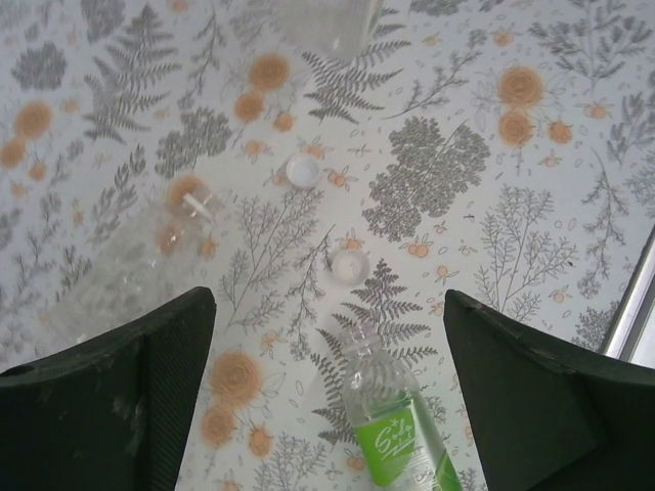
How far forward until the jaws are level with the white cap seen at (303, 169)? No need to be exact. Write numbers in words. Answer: Twenty centimetres.
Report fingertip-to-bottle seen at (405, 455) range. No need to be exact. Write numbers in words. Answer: Eighteen centimetres.
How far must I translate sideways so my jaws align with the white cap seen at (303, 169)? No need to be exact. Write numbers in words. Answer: Two centimetres to the left.
